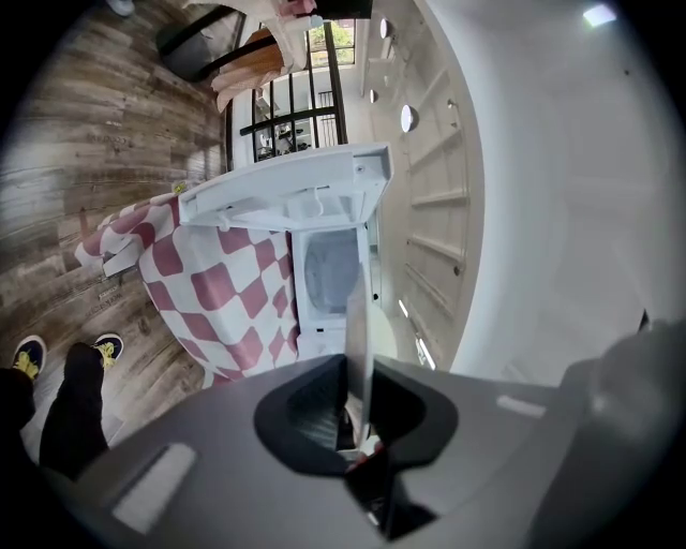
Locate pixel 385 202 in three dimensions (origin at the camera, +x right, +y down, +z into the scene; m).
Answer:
(1.183, -2.133, 4.495)

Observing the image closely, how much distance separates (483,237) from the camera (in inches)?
46.55

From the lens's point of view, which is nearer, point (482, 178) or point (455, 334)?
point (482, 178)

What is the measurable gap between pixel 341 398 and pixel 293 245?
46.8cm

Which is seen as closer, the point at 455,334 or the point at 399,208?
the point at 455,334

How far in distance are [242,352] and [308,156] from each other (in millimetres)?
328

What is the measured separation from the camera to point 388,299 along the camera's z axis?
5.687m

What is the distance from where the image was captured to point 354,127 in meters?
3.461

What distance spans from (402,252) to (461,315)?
377.4cm

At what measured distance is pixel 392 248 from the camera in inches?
200.12

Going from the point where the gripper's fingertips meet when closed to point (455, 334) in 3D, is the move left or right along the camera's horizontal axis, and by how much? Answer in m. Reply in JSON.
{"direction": "right", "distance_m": 1.366}

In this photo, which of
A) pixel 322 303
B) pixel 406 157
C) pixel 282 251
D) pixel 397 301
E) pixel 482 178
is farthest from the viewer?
pixel 397 301

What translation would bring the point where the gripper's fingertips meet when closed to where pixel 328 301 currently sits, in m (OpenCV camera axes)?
(-0.063, 0.038, 0.410)

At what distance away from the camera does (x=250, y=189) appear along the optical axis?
13.5cm

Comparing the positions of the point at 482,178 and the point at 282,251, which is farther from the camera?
the point at 482,178

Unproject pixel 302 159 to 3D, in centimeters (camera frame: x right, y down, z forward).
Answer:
(-3.8, -10.2, 12.3)

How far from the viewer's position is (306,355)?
0.466m

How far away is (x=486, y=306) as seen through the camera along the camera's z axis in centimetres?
145.3

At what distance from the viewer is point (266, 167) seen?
0.411 ft

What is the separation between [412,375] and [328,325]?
0.446m

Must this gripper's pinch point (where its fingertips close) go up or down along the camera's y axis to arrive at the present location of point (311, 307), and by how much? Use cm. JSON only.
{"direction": "down", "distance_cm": 5.5}

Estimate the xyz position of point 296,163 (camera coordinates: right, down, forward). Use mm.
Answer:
(-44, -99, 125)

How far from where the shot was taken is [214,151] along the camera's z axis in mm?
877

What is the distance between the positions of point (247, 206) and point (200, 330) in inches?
10.06

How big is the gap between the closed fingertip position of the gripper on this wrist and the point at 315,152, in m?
0.164

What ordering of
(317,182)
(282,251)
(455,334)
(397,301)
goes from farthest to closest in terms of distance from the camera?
(397,301), (455,334), (282,251), (317,182)

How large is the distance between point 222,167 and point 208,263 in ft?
4.620
